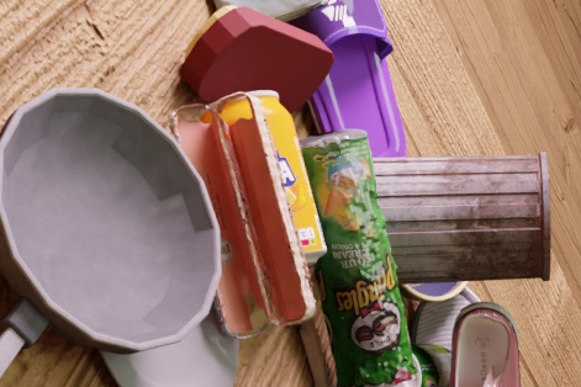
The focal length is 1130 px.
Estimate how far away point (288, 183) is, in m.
0.882
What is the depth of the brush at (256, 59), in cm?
98.2
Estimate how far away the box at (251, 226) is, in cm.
86.6
